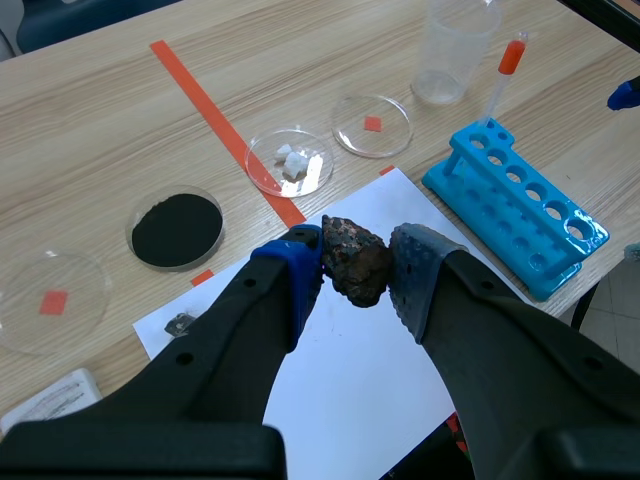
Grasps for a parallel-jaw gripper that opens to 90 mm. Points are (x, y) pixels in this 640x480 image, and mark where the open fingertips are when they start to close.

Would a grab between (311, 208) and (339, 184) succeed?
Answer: No

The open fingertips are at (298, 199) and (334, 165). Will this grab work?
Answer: No

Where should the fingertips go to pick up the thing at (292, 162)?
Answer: [[274, 176], [306, 151]]

